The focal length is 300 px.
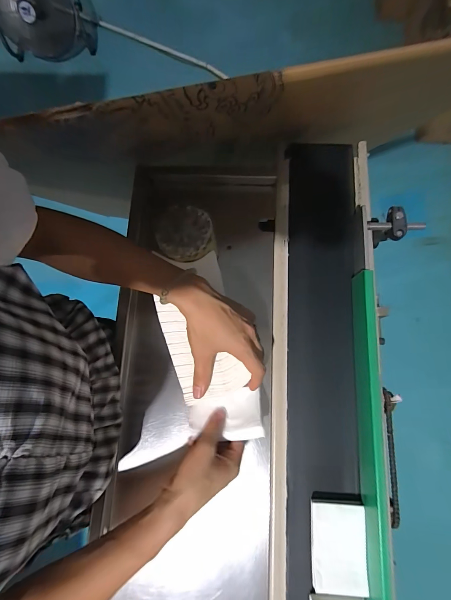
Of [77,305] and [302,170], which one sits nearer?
[77,305]

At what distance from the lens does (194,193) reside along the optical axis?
1.883 feet

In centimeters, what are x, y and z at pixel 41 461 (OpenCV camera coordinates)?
(-14.3, 12.6, 23.2)

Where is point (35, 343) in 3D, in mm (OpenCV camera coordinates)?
(-158, 37, 249)

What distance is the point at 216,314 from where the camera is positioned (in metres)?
0.346

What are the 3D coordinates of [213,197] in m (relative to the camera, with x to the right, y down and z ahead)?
(-0.024, -0.200, 0.585)

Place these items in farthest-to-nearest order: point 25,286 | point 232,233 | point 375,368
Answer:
point 232,233, point 375,368, point 25,286

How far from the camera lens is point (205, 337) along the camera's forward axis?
35.5 cm

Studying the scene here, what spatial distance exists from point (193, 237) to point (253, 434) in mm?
281

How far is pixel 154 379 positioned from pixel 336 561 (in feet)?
1.219

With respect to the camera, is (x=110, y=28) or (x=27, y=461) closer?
(x=27, y=461)

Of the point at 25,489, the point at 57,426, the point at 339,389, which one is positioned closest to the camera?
the point at 25,489

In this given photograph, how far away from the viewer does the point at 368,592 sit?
38.0cm

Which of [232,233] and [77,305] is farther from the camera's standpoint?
[232,233]

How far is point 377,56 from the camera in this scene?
325mm

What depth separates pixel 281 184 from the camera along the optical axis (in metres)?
0.526

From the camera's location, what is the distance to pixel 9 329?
22.9cm

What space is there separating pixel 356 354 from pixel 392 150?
4.903ft

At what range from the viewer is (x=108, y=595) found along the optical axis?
29.2 cm

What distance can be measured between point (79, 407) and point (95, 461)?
9.4 centimetres

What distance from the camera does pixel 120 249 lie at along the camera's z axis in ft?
1.155

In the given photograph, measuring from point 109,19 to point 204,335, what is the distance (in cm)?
251.0

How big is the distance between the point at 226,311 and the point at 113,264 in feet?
0.471
